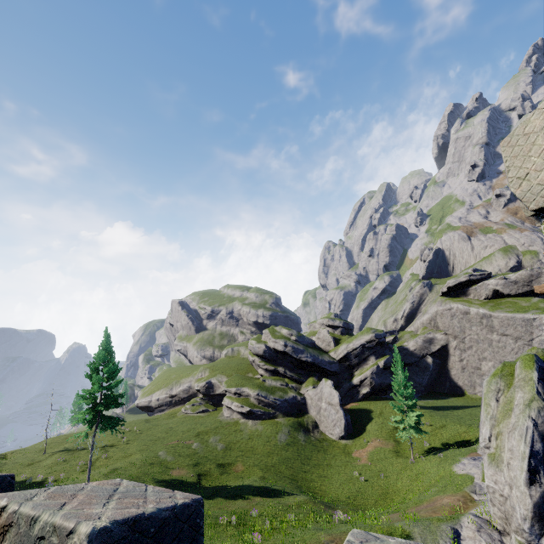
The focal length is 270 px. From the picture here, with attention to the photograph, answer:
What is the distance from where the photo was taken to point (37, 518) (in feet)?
7.14

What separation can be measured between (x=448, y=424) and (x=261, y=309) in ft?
167

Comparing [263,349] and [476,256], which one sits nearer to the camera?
[263,349]

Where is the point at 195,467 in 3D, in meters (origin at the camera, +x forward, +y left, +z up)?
(33.41, 9.45, -24.06)

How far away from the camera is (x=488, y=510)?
17.4 metres

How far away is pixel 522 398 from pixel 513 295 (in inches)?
1842

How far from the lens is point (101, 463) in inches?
1356

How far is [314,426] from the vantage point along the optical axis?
152 feet

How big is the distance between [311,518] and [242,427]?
25.0 m

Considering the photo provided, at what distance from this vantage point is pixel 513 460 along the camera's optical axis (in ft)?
48.3

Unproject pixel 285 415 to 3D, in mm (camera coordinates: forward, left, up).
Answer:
(47500, -2301, -25012)

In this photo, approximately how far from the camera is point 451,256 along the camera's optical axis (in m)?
79.3

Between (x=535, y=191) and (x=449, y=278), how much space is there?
272ft

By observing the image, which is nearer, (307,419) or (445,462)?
(445,462)

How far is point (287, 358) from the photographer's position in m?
55.1

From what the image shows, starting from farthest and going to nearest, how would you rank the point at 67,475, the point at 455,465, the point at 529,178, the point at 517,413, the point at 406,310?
the point at 406,310 > the point at 67,475 > the point at 455,465 > the point at 517,413 > the point at 529,178

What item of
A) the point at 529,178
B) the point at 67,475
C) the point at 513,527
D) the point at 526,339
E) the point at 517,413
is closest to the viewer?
the point at 529,178

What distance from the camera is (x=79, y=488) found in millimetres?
2963

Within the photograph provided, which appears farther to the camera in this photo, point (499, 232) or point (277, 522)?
point (499, 232)

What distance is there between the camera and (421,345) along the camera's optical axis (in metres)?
57.1

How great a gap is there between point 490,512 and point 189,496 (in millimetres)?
21919

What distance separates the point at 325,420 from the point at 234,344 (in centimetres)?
3224

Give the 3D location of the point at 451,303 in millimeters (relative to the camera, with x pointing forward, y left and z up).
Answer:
(55531, -36703, -6508)
